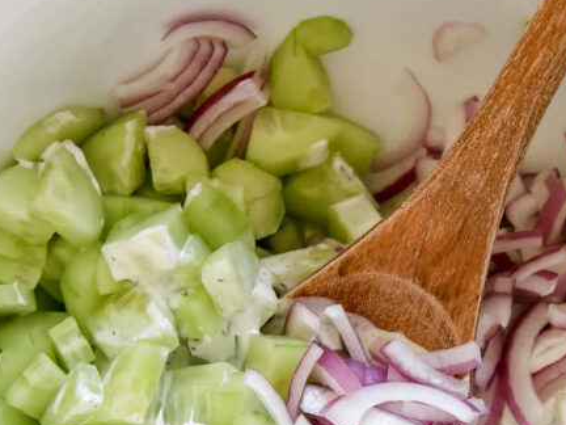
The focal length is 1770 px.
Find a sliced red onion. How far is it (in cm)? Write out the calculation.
Pixel: (395, 395)
Opposite edges: (332, 407), (467, 400)
Size in the image = √((467 - 332)² + (407 - 400)²) = 135 px
Real size ≈ 3.6 cm
Depth = focal length × real size / size in the image = 1770 × 3.6 / 135 = 47.2 cm
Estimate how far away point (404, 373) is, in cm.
47.4
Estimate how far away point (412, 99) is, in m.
0.49
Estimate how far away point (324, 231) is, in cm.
50.4
